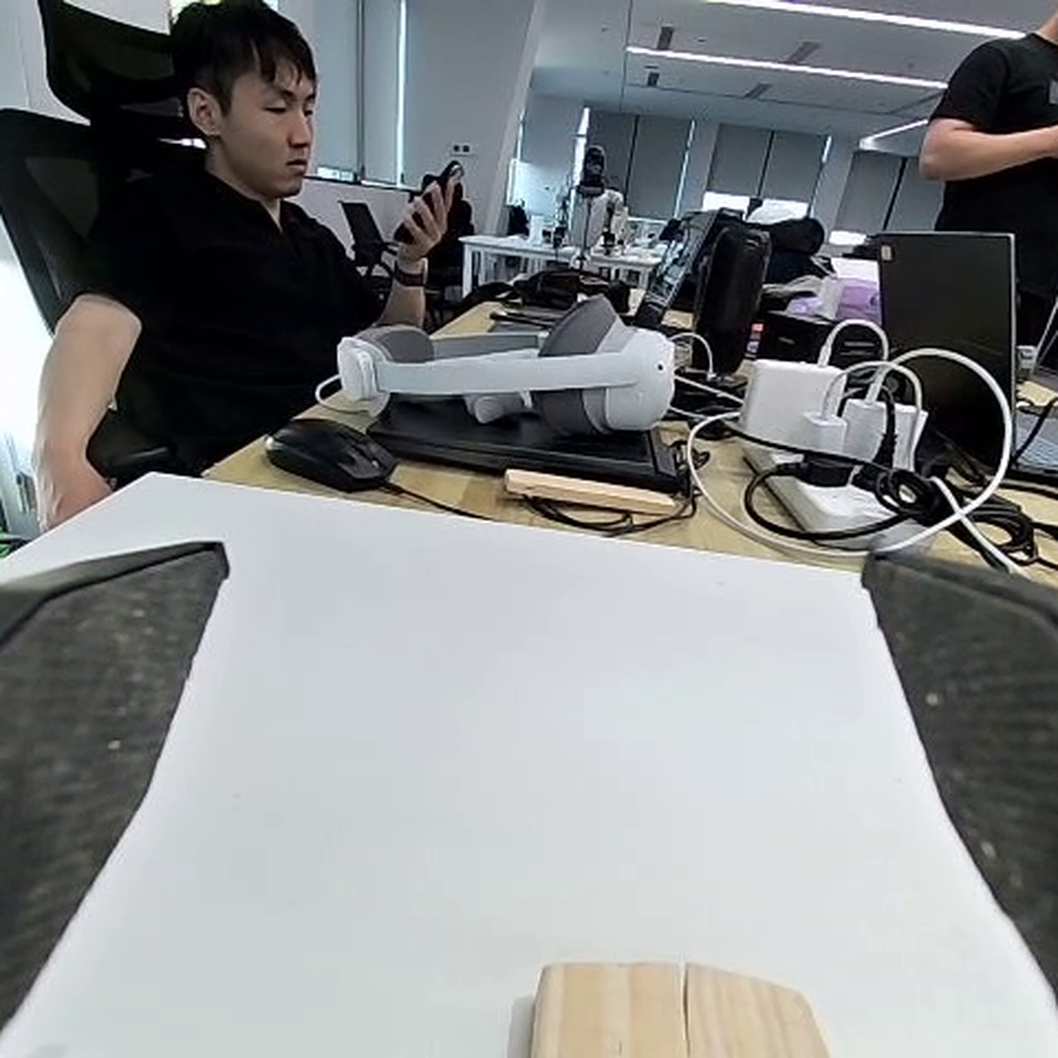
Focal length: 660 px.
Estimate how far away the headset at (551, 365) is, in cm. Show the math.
Real span ≈ 28.0 cm
Endpoints: (340, 365), (673, 365)
Span in the image = 673 − 340 = 333 px
Depth = focal length × real span ÷ span in the image = 660 × 28.0 ÷ 333 = 55.5 cm
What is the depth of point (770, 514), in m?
0.547
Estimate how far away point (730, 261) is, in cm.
105.3
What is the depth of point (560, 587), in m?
0.396
